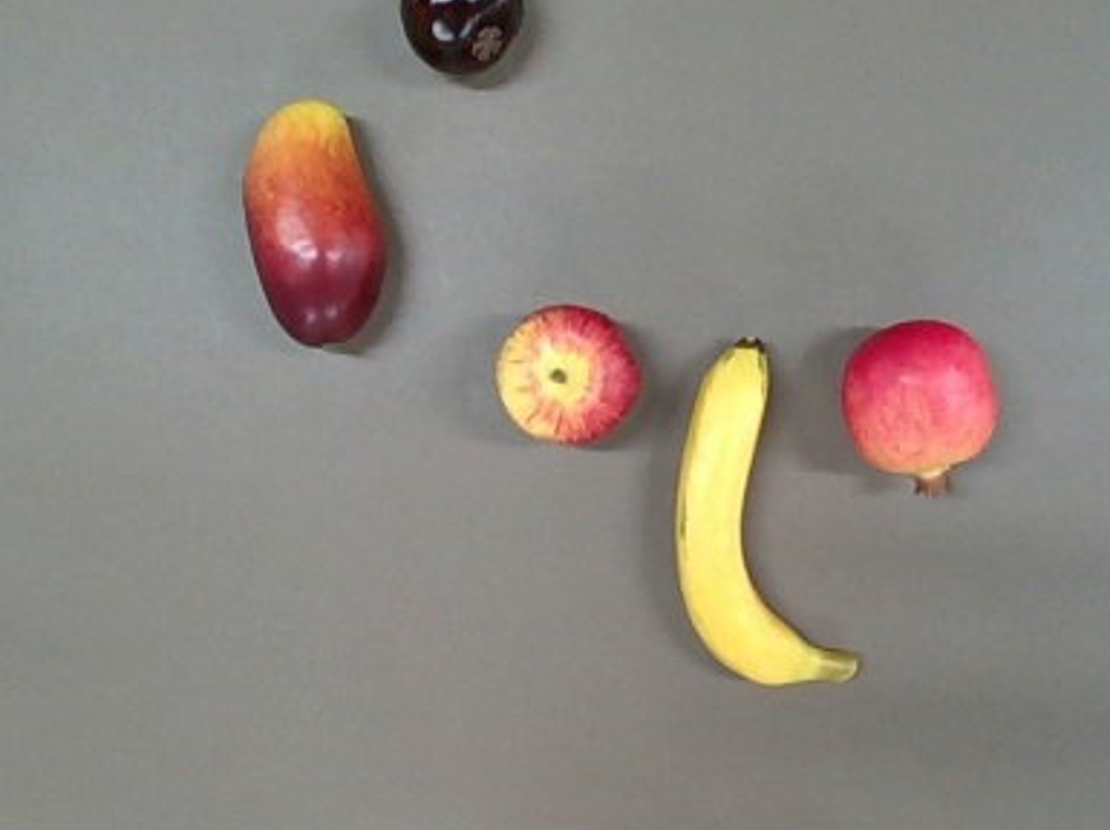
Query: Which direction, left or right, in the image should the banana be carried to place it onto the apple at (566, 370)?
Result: Left.
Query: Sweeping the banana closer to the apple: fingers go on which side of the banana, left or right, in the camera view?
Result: Right.
